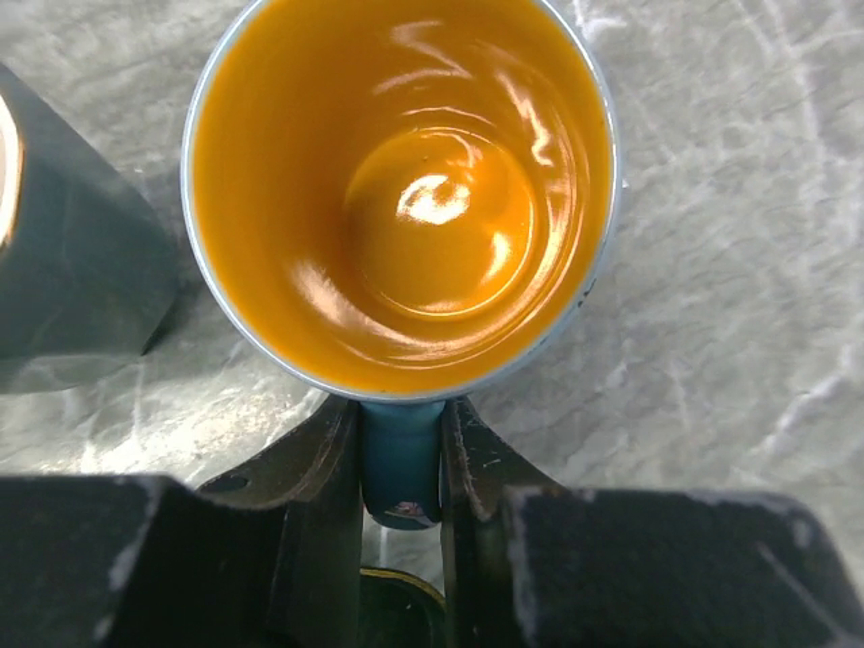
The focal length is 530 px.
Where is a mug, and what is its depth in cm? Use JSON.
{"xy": [400, 168], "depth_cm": 13.5}
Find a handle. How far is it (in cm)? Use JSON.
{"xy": [400, 435], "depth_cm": 11.8}
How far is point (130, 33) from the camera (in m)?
0.22
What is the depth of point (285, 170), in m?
0.12
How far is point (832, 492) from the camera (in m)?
0.22
